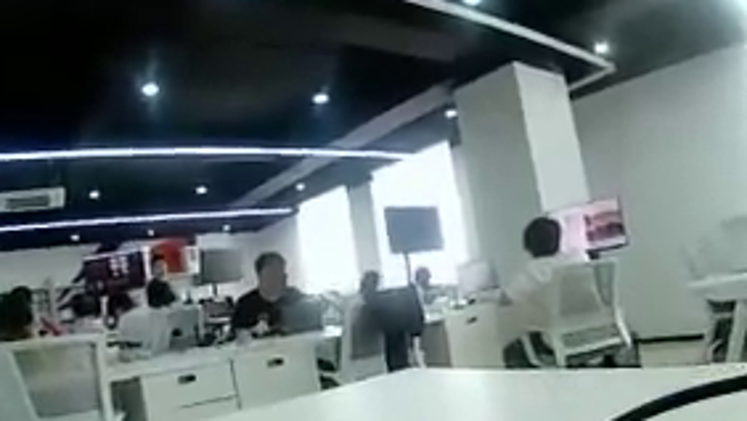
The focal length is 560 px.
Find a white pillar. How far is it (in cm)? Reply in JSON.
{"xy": [525, 168], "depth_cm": 437.0}
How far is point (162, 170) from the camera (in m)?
5.414
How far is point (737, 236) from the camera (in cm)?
219.9
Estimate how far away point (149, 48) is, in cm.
338.3
